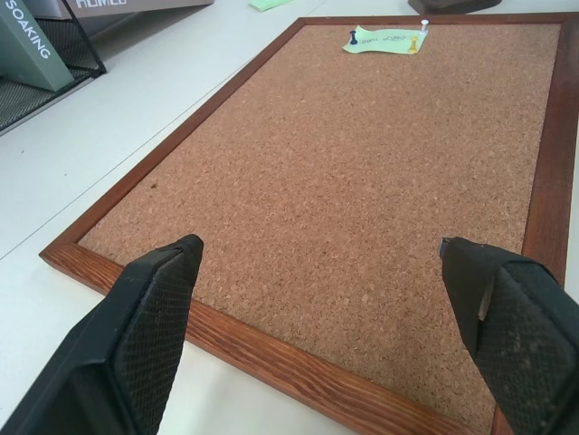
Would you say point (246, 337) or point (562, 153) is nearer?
point (246, 337)

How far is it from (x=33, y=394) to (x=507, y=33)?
40.3 centimetres

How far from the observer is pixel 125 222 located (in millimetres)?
244

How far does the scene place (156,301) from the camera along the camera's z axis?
0.071 meters

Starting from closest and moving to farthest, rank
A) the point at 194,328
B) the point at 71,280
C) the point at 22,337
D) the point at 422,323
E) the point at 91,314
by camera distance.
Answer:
the point at 91,314 < the point at 422,323 < the point at 194,328 < the point at 22,337 < the point at 71,280

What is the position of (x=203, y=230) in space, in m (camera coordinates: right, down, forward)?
(-0.055, 0.007, 0.223)

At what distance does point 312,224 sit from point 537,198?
0.399ft

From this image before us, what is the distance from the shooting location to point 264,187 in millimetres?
239

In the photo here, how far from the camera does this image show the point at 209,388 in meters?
0.158

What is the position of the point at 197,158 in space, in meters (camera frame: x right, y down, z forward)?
(-0.073, -0.048, 0.279)

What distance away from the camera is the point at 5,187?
334 millimetres

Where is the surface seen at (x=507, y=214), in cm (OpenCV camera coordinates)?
(11.4, -0.3, 18.4)

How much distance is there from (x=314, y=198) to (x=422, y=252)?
7.4 centimetres

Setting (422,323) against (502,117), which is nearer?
(422,323)

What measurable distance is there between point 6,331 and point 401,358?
22.6 cm

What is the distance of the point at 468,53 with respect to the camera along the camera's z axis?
0.997 feet

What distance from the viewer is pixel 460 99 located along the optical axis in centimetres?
26.1

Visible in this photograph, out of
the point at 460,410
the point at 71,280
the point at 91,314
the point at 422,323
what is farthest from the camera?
the point at 71,280

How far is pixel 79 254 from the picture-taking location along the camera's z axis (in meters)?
0.230

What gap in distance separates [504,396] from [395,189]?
0.152 meters

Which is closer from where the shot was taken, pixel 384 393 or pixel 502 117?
pixel 384 393

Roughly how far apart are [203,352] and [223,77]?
1.065ft

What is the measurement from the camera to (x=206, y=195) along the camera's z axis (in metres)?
0.246
